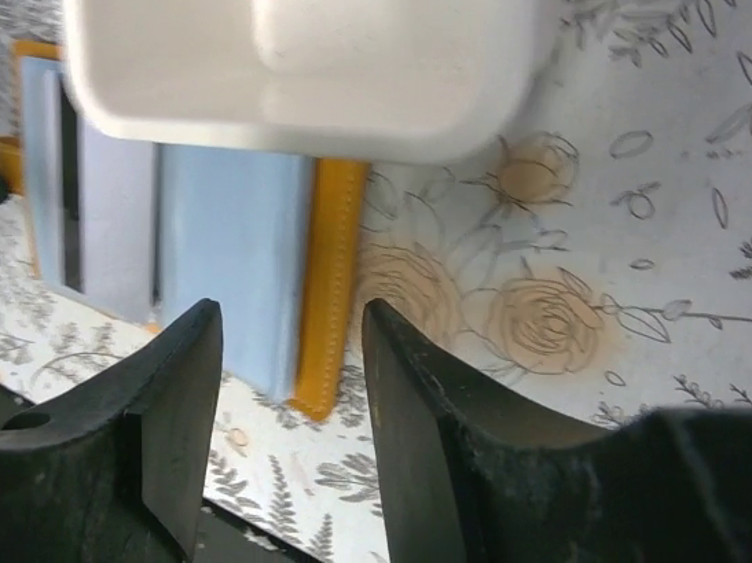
The separation between the fingertips and the white tray at <294, 28> measures 7.8 cm.
The lateral offset of the card holder at <234, 192> from the gripper fingertips is 1.8 cm left.
Moving straight along its axis, the tool tip reaches the level of the card holder at <234, 192> after 4.7 cm.
